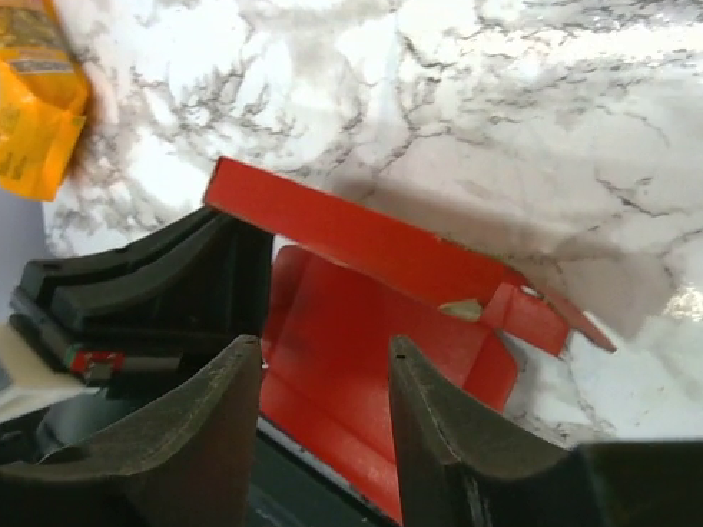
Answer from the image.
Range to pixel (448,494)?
6.1 cm

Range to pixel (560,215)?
23.2 cm

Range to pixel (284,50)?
32.6 cm

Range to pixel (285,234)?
22.4 cm

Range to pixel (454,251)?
18.8 cm

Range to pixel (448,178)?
26.5 cm

